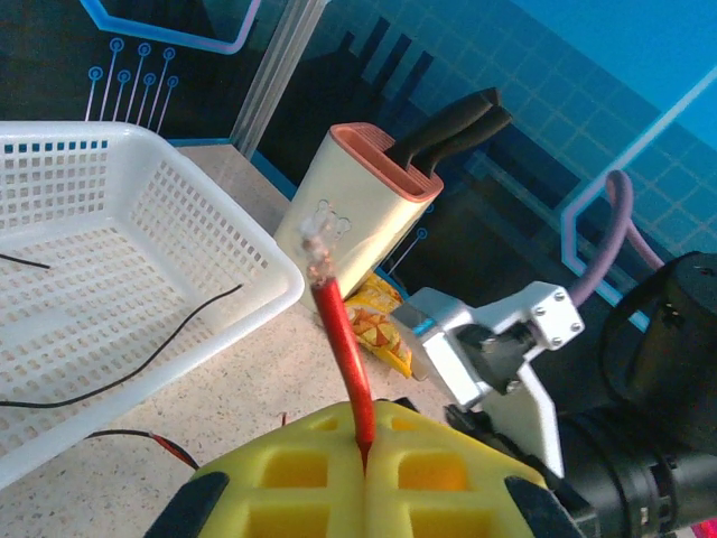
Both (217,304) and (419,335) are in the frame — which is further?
(217,304)

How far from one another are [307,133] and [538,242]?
413 millimetres

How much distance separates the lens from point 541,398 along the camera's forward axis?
0.533 ft

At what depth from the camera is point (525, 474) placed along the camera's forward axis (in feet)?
0.208

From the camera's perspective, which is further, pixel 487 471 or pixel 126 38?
pixel 126 38

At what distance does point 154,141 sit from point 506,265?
48.5 centimetres

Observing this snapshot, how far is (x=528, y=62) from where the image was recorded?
1.816 ft

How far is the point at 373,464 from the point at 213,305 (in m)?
0.419

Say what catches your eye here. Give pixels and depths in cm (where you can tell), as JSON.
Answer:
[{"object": "red cable", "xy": [342, 336]}, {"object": "knife block", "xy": [359, 224], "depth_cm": 48.2}]

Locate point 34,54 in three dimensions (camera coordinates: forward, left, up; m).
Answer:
(0.458, 0.344, 0.227)

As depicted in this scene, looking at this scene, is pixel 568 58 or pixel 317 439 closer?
pixel 317 439

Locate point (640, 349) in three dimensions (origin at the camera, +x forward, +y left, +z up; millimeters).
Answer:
(181, -118, -34)

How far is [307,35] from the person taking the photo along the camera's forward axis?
68.7cm

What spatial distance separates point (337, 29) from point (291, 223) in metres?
0.346

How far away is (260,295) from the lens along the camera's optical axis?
43.4cm

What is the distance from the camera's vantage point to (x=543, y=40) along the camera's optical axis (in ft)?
1.768

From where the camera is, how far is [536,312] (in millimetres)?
152

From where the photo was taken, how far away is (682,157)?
0.503 m
